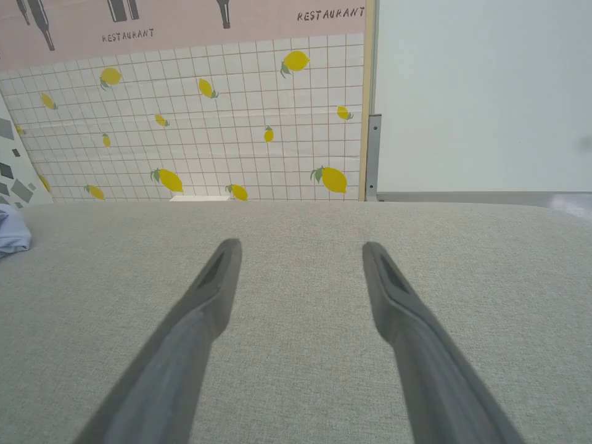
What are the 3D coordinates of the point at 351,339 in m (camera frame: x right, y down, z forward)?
(0.049, 0.102, 0.266)

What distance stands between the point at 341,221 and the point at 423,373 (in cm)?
38.4

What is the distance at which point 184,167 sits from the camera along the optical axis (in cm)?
107.0

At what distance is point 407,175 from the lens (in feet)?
3.76

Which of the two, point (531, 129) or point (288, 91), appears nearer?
point (288, 91)

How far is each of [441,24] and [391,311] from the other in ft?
3.61

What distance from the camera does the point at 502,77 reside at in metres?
0.94

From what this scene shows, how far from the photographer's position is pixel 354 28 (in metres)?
0.80

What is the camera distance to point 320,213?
0.47 meters

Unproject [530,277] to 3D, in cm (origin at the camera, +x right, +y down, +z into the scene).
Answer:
(25.1, 6.0, 32.5)

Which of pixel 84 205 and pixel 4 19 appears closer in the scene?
pixel 84 205

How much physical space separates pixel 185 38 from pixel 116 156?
498 millimetres

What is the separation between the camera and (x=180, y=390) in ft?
0.21

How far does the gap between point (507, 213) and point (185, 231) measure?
475 millimetres

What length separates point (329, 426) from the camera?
21.1cm

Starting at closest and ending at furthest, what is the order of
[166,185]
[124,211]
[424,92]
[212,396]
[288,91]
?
1. [212,396]
2. [124,211]
3. [288,91]
4. [424,92]
5. [166,185]

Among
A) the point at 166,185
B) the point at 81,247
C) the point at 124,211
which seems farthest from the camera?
the point at 166,185

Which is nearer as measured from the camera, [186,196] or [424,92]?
[424,92]

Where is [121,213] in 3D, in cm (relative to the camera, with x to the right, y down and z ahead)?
(-30.1, -1.5, 51.9)

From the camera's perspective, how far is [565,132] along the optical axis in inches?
39.06

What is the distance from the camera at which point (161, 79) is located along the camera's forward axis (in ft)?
3.05

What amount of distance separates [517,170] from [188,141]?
1.16 meters

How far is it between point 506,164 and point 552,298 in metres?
0.96
